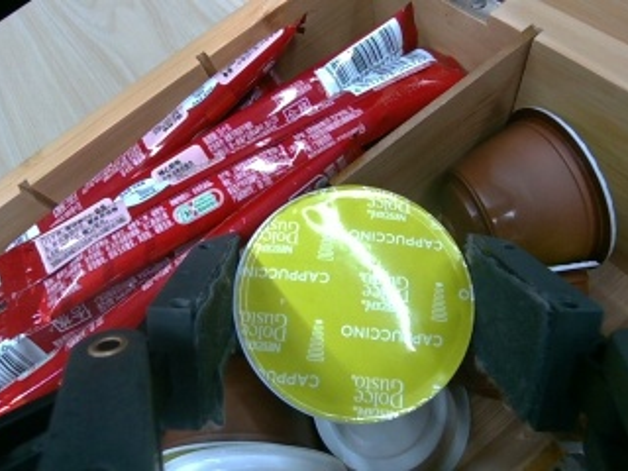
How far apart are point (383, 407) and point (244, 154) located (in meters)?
0.075

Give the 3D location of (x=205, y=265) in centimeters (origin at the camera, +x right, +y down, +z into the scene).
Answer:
(-2.0, 0.6, 7.9)

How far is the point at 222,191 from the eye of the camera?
11.3cm

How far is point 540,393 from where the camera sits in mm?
67

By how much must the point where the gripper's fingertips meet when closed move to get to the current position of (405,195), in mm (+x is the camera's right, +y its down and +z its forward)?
(19, -19, 19)

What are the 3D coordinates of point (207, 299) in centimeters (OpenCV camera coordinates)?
(-1.8, 1.1, 7.0)

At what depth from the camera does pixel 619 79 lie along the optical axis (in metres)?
0.101

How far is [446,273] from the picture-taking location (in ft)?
0.271

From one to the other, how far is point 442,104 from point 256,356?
0.077 meters

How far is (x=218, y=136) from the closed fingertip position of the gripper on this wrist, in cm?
5.4

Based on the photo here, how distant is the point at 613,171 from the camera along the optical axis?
11.3 cm

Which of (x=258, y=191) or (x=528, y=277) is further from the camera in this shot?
(x=258, y=191)

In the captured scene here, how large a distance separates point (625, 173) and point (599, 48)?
33mm

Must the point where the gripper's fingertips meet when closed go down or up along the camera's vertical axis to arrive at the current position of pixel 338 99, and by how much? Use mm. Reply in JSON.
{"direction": "up", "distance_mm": 47}

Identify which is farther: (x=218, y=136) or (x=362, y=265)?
(x=218, y=136)

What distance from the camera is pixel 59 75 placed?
278mm

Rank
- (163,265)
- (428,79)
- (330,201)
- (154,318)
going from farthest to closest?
(428,79)
(163,265)
(330,201)
(154,318)

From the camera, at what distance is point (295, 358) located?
0.258 ft

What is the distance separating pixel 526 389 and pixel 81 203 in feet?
0.416

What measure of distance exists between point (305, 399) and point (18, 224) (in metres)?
0.118

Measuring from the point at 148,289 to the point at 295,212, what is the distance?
0.145 feet

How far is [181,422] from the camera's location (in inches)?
2.64

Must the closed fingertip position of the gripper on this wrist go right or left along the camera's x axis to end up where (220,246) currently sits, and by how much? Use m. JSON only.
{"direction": "left", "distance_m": 0.027}

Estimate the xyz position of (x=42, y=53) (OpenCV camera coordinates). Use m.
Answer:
(-0.189, -0.126, 0.293)

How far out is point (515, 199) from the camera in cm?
11.7

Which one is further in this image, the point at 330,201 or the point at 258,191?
the point at 258,191

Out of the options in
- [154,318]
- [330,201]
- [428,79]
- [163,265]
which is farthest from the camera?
[428,79]
